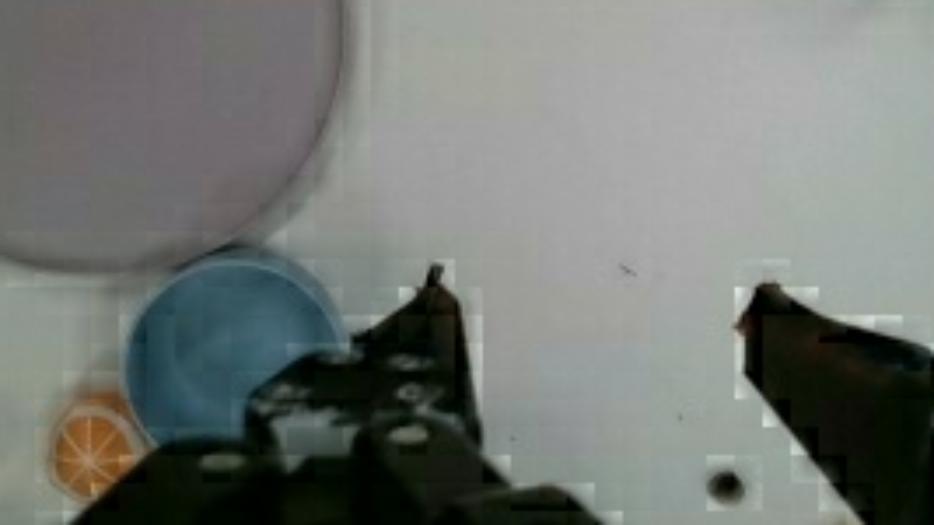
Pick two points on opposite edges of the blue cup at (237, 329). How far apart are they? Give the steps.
Real span ≈ 10.2 cm
Endpoints: (138, 415), (303, 273)
Apparent span = √((303 - 138)² + (415 - 273)²) = 218 px
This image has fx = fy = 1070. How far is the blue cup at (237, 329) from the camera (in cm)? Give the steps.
Distance from the camera = focal length × real span / apparent span = 1070 × 10.2 / 218 = 50.1 cm
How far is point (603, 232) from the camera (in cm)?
53.7
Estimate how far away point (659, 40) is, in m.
0.537
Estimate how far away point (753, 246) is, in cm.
53.6
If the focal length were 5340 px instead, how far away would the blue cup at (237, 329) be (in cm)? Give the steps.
Distance from the camera = focal length × real span / apparent span = 5340 × 10.2 / 218 = 249.9 cm
